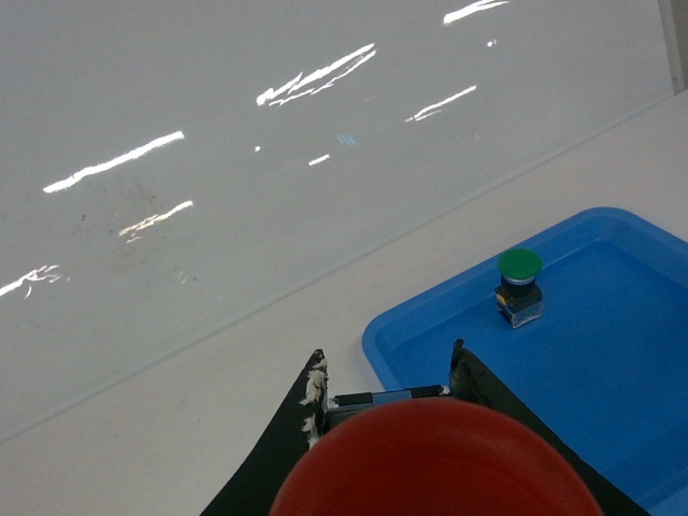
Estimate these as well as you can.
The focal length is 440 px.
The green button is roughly 1.4 inches across.
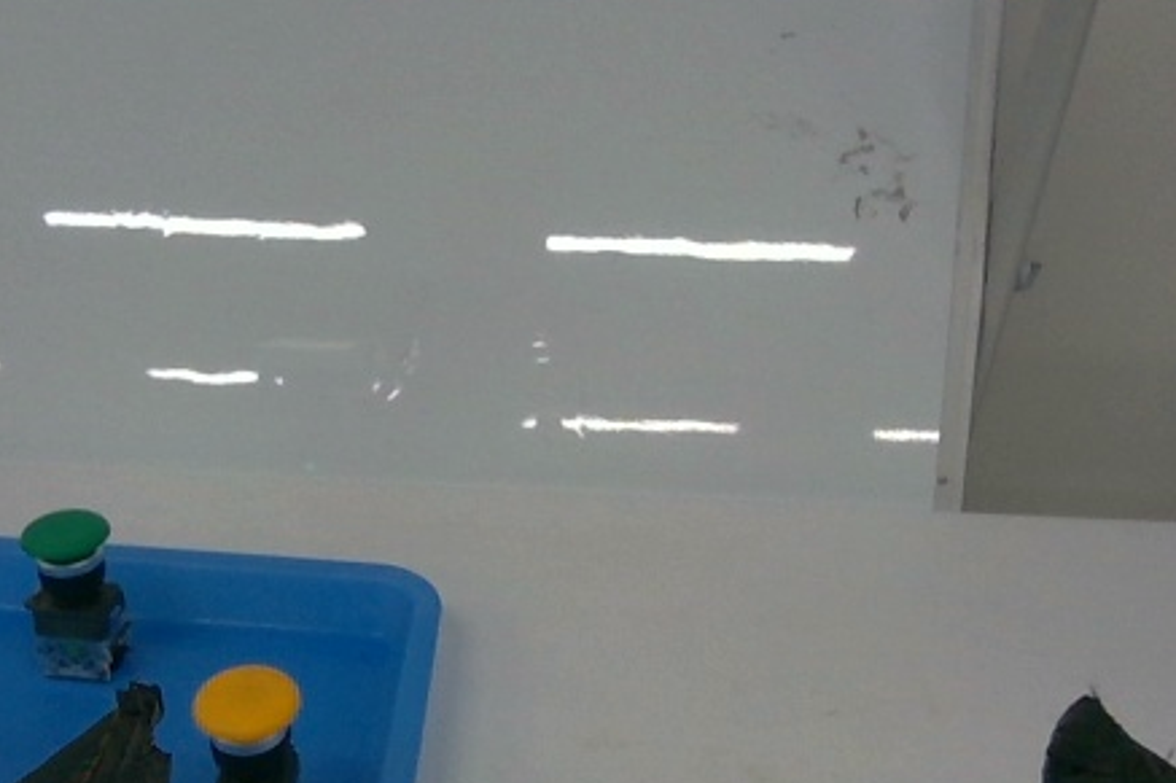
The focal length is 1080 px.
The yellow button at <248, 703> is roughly 1.4 inches across.
